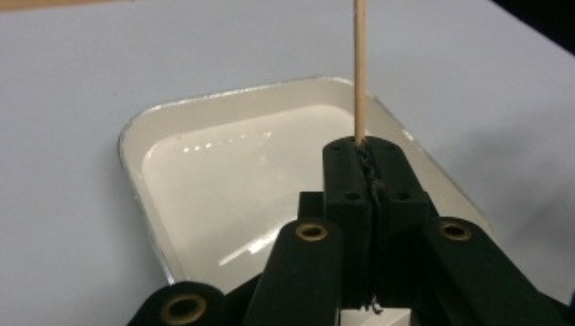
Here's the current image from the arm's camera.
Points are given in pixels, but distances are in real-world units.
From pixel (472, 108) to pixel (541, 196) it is eighty-five millimetres.
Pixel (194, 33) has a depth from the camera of two hundred eighty-two millimetres.
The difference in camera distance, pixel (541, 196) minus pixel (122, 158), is sixty-eight millimetres.
